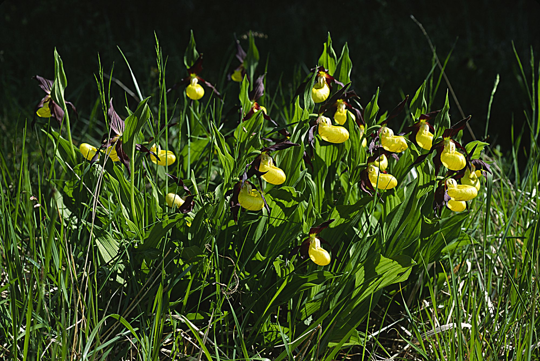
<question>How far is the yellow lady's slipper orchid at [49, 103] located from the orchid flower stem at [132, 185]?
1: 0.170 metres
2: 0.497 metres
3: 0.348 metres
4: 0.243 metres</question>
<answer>1</answer>
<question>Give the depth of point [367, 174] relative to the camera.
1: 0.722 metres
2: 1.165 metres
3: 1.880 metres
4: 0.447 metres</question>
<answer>1</answer>
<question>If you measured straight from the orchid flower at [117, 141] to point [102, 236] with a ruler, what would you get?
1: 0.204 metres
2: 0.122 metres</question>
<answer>2</answer>
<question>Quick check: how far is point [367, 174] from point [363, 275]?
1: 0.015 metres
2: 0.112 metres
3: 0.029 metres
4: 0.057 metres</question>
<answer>2</answer>
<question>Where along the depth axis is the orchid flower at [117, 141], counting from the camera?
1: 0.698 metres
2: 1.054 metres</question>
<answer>1</answer>
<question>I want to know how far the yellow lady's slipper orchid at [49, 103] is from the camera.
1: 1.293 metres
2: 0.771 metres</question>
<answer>2</answer>
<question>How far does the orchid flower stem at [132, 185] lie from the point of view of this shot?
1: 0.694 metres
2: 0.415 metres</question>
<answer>1</answer>
